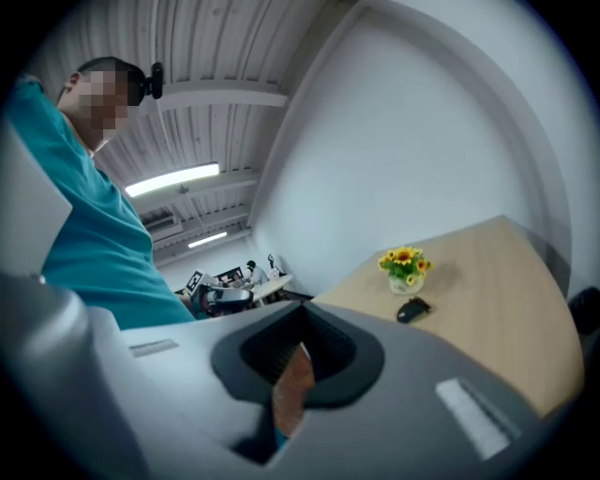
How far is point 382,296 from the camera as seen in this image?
0.498 metres

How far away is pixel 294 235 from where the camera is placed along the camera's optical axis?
7.838 ft

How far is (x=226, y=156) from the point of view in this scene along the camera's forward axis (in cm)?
206.2

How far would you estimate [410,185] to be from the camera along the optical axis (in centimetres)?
79.9

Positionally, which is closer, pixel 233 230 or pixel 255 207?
pixel 255 207

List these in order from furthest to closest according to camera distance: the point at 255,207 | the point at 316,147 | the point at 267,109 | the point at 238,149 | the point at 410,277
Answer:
the point at 255,207, the point at 238,149, the point at 267,109, the point at 316,147, the point at 410,277

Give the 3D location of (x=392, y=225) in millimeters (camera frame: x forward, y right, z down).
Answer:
(1004, 725, -91)

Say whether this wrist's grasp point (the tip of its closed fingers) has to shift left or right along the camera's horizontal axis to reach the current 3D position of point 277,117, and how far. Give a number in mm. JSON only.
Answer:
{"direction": "left", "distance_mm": 289}

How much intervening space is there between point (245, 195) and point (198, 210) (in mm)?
1324

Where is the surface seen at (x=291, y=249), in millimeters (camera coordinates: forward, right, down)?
(2694, -181, 246)

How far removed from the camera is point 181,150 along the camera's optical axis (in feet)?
4.877

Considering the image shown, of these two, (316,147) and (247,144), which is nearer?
(316,147)

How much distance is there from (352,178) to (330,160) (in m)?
0.320

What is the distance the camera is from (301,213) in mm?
2016

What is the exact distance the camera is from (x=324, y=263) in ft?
6.361

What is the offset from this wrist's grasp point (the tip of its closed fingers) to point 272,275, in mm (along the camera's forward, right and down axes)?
(1989, -423, 529)

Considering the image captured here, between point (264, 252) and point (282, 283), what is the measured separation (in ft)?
8.989

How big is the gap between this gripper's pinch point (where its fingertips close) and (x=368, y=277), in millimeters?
792

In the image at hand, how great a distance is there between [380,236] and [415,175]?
0.563 meters

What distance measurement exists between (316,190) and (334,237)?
0.588m

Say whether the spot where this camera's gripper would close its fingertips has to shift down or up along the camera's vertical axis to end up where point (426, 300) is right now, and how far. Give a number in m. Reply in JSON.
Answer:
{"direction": "down", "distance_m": 0.146}

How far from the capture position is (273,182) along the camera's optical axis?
240.8 cm

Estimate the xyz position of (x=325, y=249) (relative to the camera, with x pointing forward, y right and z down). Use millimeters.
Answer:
(1826, 330, 168)

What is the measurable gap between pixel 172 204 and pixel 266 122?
261.6 centimetres

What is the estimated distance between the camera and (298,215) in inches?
82.47

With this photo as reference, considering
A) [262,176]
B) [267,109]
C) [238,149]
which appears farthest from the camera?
[262,176]

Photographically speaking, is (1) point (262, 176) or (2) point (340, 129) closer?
(2) point (340, 129)
